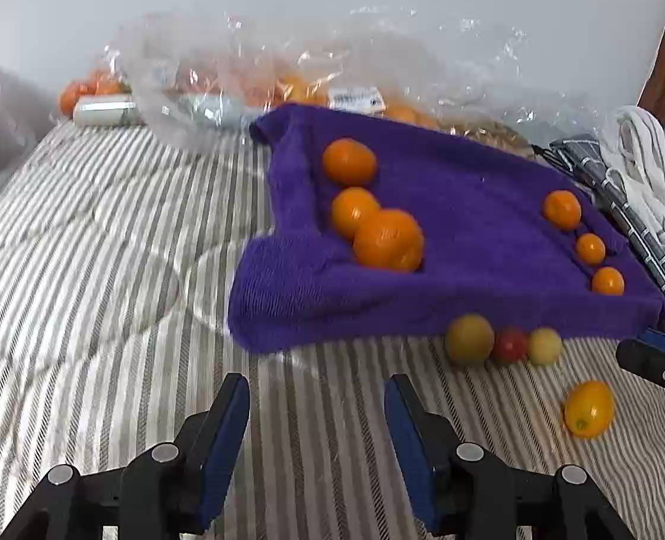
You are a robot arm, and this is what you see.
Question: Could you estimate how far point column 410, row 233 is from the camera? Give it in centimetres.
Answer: approx. 19 centimetres

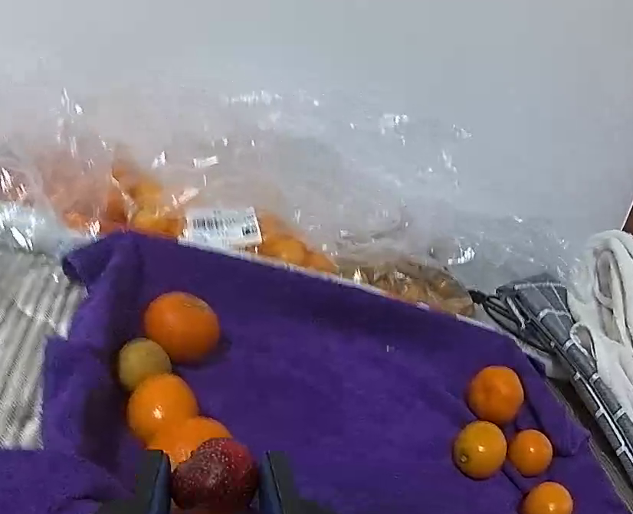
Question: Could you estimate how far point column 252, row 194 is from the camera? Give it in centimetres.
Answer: approx. 38 centimetres

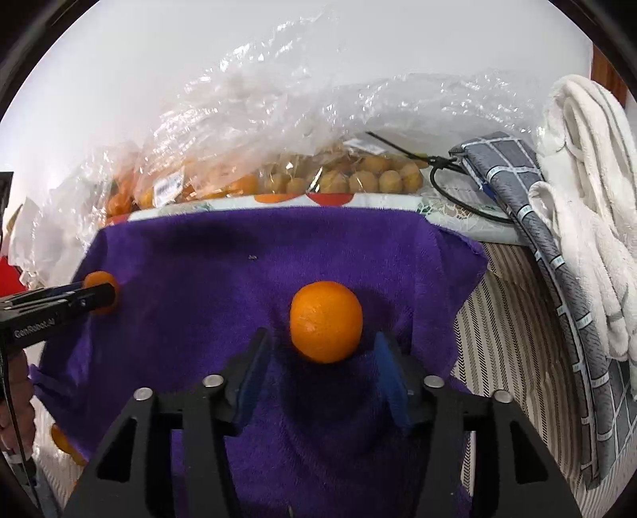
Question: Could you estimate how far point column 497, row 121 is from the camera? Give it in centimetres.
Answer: approx. 12 centimetres

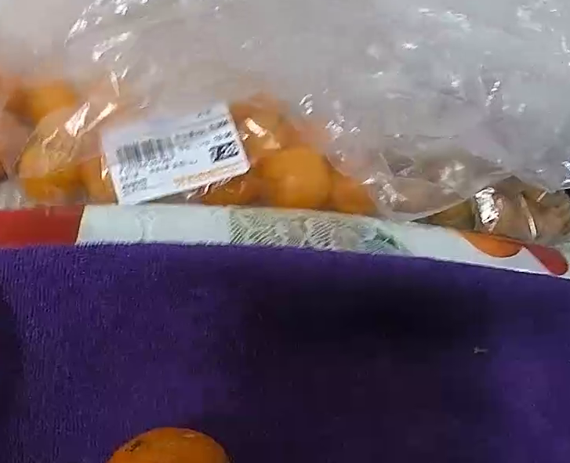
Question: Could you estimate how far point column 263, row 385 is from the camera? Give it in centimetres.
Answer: approx. 16 centimetres

